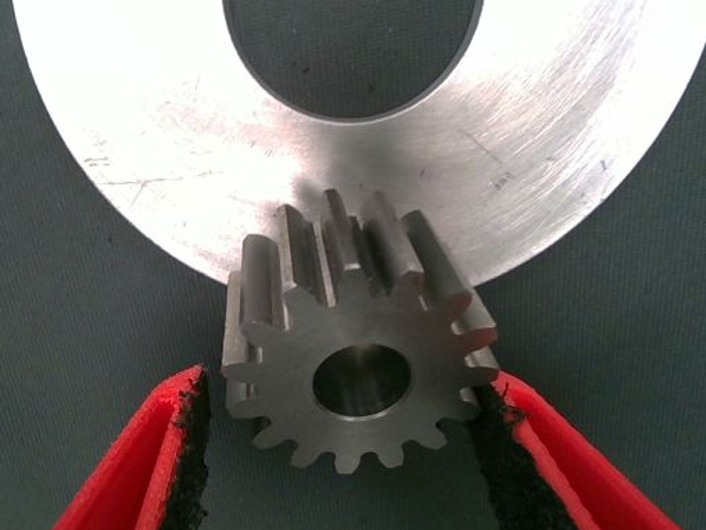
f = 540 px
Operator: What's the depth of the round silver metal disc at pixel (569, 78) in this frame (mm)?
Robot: Close to 106 millimeters.
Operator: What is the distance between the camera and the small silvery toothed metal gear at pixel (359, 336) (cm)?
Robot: Roughly 7.8 centimeters.
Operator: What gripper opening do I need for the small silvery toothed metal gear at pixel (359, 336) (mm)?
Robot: Approximately 41 millimeters.
